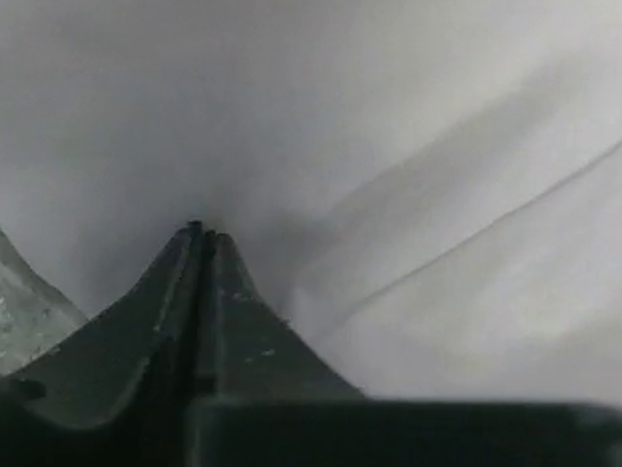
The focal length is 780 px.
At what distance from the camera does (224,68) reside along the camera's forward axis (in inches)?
5.35

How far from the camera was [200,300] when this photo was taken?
0.11 m

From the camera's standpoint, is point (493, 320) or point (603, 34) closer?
point (603, 34)

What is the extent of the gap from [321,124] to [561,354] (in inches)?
3.12

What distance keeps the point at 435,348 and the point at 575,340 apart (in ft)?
0.11

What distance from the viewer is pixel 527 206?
0.539 feet

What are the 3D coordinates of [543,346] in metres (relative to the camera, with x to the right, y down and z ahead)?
(0.050, 0.024, 0.179)

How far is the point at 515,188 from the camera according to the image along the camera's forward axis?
0.16 metres

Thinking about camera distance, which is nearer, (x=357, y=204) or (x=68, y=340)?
(x=68, y=340)

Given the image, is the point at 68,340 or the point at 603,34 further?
the point at 603,34

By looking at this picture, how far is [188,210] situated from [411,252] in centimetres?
4.7

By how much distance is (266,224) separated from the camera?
151 millimetres

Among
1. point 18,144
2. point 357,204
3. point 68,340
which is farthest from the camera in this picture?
point 357,204

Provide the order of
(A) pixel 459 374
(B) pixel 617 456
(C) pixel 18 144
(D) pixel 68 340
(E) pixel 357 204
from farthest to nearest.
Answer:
(A) pixel 459 374 → (E) pixel 357 204 → (C) pixel 18 144 → (D) pixel 68 340 → (B) pixel 617 456

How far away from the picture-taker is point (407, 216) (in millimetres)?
158

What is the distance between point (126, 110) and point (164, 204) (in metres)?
0.02

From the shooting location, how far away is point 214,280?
0.11 meters

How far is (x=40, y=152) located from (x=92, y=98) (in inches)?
0.54

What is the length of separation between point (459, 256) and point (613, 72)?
0.05 meters

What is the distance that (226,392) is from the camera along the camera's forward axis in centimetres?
7.7

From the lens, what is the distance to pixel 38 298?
0.486ft

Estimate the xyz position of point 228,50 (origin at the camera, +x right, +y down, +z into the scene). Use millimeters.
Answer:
(-15, -32, 135)

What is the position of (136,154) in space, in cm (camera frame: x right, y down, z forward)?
(-3.2, -1.4, 13.9)
